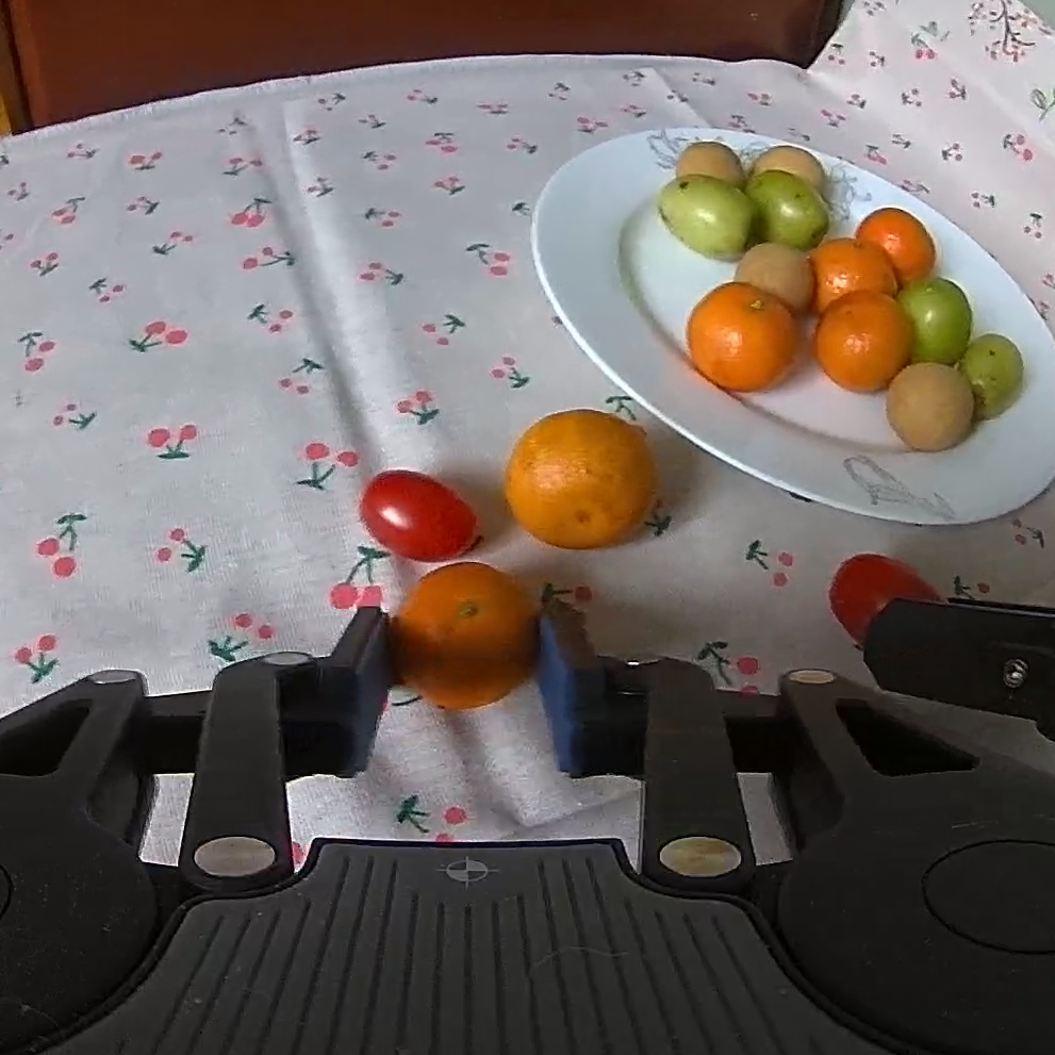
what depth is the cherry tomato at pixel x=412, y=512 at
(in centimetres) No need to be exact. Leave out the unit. 18
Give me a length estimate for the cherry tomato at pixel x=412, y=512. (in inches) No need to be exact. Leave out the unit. 1
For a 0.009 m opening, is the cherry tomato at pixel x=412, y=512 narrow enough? no
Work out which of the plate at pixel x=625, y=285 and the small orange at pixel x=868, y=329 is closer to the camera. small orange
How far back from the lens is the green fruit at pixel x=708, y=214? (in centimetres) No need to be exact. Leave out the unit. 25
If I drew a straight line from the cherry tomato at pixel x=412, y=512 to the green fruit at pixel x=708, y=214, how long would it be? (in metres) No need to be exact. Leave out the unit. 0.15
